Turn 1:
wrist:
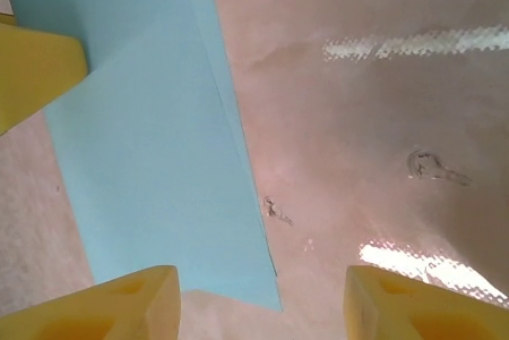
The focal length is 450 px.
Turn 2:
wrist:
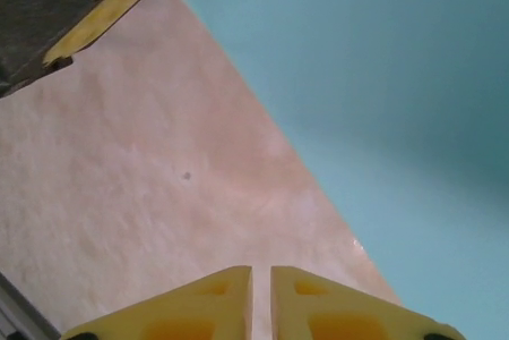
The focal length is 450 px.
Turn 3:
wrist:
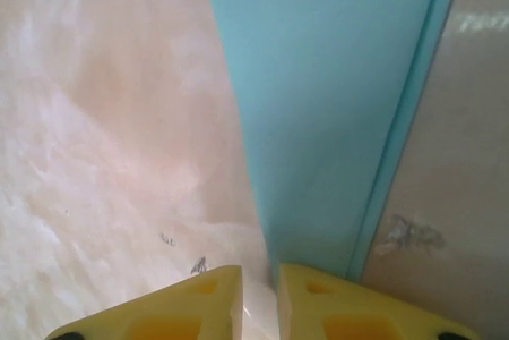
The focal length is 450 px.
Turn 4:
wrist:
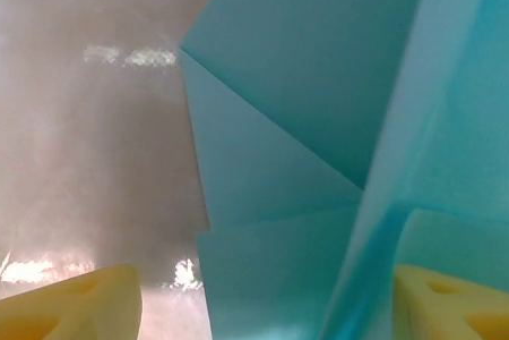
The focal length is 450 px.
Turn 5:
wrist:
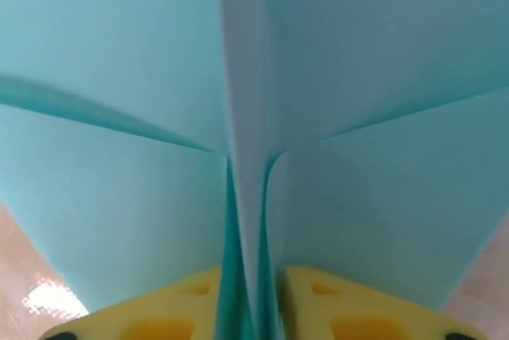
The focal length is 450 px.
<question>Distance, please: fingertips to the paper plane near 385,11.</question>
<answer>Around 6.1 centimeters.</answer>
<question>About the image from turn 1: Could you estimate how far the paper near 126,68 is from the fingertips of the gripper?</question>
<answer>Around 12.1 centimeters.</answer>
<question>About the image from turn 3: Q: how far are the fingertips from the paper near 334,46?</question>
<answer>Around 5.2 centimeters.</answer>
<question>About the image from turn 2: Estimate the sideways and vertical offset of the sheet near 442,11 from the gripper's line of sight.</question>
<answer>4.9 centimeters right and 4.6 centimeters up.</answer>
